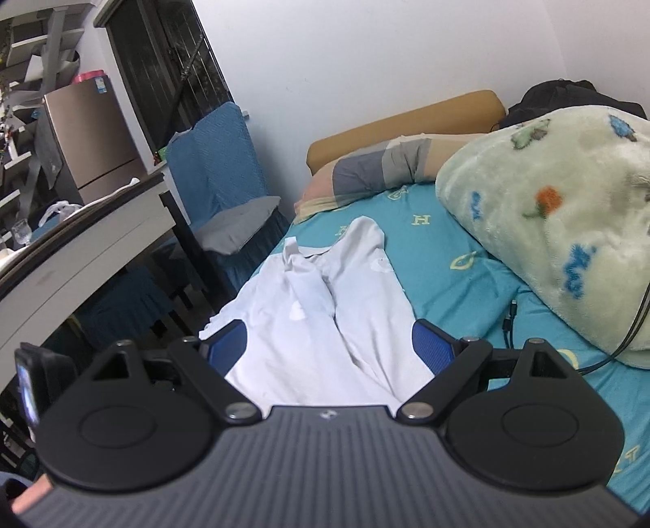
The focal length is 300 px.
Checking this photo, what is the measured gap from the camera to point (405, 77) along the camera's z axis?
1.039m

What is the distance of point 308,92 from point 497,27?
86.4 centimetres

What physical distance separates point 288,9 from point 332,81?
41.3 centimetres

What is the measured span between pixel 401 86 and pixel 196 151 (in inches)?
41.69

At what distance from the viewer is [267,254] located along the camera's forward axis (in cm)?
124.5

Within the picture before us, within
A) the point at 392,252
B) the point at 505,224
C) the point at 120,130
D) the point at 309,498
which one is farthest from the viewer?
the point at 120,130

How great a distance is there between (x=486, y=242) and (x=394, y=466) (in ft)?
1.571

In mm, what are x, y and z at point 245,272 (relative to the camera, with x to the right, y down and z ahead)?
(-330, 78, 1138)

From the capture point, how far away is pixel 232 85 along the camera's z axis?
1288 millimetres

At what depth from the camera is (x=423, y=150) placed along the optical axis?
2.633ft

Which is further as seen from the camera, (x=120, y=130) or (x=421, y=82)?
(x=120, y=130)

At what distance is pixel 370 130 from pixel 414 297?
2.845 feet

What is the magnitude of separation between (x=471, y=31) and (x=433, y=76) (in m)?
0.267

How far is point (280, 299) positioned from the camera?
0.564 metres

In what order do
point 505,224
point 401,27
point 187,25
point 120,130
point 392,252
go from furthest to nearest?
1. point 120,130
2. point 187,25
3. point 401,27
4. point 392,252
5. point 505,224

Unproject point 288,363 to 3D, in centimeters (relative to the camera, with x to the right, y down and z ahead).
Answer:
(-6.0, 15.8, 40.8)

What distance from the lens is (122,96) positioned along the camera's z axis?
5.105 ft

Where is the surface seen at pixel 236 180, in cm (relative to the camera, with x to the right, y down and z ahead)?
(-43.4, -33.1, 132.4)

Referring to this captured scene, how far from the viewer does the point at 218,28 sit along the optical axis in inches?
44.28

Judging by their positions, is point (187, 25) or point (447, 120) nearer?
point (447, 120)

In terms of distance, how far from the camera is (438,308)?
1.334ft

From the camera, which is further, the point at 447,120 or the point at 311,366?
the point at 447,120

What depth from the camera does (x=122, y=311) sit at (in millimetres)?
1026
